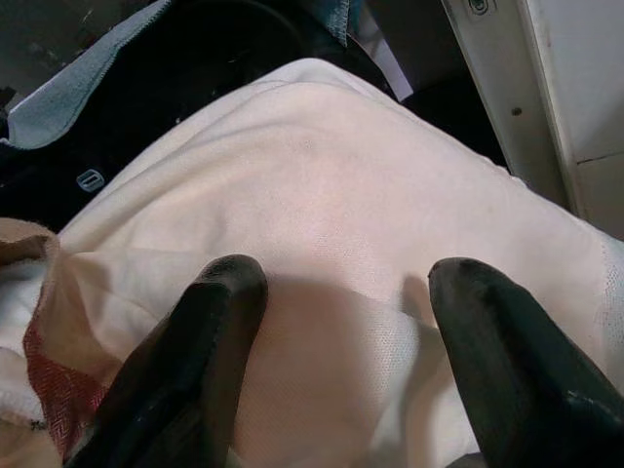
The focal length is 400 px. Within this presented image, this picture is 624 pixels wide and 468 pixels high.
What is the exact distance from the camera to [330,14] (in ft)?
0.68

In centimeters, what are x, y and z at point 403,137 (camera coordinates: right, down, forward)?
(3.3, -3.6, 15.1)

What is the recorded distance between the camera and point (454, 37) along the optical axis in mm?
292

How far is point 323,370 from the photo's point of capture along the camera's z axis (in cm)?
10.3

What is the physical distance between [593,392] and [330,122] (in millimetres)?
116

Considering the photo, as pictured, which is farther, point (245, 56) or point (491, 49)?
point (491, 49)

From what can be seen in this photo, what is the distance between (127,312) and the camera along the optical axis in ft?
0.37

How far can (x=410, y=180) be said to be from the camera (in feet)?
0.48

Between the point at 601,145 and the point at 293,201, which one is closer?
the point at 293,201

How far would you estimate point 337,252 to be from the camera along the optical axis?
0.399 ft

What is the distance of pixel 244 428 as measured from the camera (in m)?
0.09

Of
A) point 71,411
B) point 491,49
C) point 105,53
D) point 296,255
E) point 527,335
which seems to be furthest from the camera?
point 491,49

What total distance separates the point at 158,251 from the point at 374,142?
85 mm

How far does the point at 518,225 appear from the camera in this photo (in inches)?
6.27

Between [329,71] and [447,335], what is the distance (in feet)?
0.44

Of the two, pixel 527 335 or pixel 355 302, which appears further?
pixel 355 302

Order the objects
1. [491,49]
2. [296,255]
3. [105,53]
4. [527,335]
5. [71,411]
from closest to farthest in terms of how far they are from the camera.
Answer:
[527,335], [71,411], [296,255], [105,53], [491,49]

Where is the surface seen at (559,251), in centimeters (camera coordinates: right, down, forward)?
(9.8, 0.7, 16.1)

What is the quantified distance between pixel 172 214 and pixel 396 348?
0.275 ft

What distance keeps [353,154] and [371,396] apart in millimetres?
81

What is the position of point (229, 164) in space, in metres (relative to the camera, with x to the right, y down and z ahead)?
(-0.030, -0.024, 0.137)

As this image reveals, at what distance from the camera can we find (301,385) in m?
0.10

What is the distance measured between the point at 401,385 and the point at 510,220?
9.0cm
